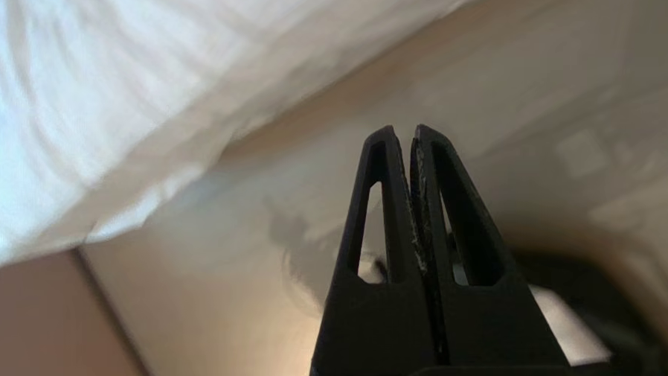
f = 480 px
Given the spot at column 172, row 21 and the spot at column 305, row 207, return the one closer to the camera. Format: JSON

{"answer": "spot at column 172, row 21"}

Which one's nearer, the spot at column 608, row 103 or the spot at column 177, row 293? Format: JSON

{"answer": "spot at column 608, row 103"}

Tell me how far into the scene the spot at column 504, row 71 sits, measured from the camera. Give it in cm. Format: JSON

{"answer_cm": 87}

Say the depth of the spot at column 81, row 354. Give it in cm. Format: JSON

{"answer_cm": 200}

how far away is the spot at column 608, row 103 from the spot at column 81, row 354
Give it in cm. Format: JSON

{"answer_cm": 205}

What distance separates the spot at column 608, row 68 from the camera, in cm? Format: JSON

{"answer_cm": 77}

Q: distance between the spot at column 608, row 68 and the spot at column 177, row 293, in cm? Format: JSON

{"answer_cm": 158}

